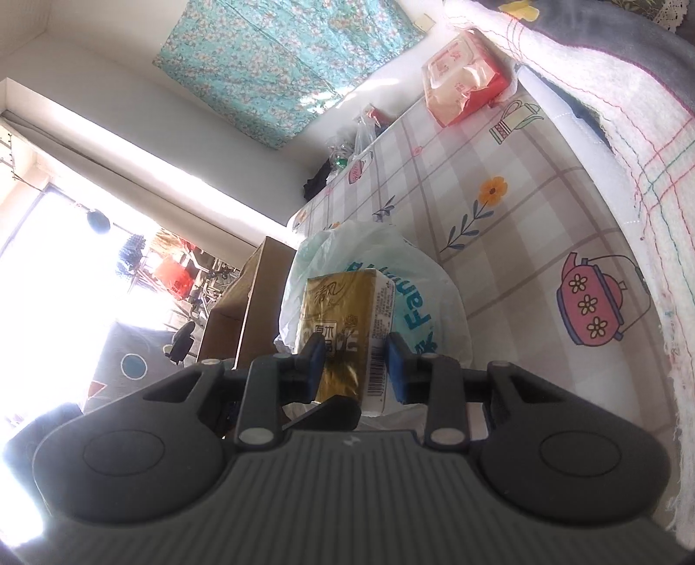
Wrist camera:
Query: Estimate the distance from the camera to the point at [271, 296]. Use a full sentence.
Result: In camera coordinates, the point at [271, 296] has a depth of 43 centimeters.
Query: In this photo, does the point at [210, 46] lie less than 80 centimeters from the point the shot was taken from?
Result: no
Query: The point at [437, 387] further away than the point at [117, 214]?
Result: no
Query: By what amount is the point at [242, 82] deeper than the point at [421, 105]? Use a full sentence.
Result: With the point at [421, 105] set to zero depth, the point at [242, 82] sits at 115 centimeters.
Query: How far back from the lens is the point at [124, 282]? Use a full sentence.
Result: The point at [124, 282] sits 227 centimeters from the camera.
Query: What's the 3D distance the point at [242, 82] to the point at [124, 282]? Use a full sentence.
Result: The distance of the point at [242, 82] from the point at [124, 282] is about 189 centimeters.
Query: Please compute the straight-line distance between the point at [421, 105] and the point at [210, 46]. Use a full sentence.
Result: The direct distance between the point at [421, 105] and the point at [210, 46] works out to 172 centimeters.
